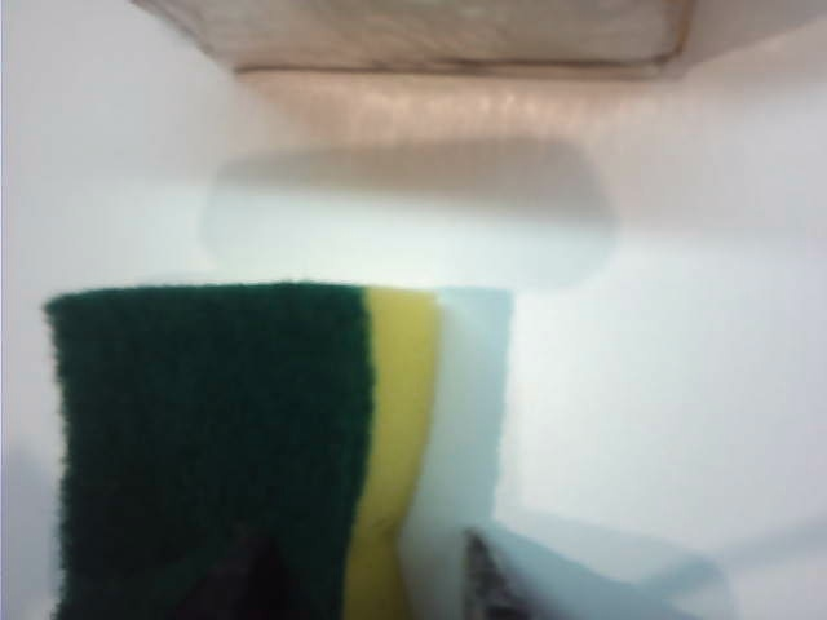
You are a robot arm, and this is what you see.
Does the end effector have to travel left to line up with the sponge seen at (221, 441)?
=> Yes.
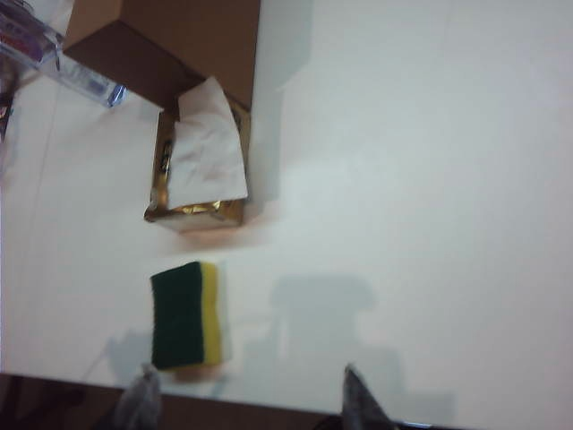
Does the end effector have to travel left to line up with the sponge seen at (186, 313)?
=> Yes.
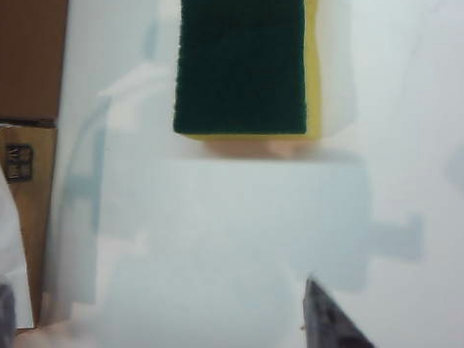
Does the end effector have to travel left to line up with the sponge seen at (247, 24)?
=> No.
